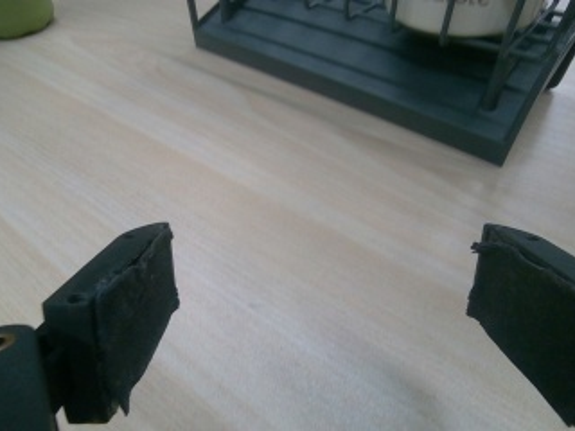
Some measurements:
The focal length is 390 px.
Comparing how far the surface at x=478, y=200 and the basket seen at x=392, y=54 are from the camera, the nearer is the surface at x=478, y=200.
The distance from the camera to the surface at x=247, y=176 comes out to 19.2 cm.
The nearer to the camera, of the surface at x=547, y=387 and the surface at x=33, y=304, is the surface at x=547, y=387.
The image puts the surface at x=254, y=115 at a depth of 22.6 cm.
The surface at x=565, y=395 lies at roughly 6.9 cm from the camera.
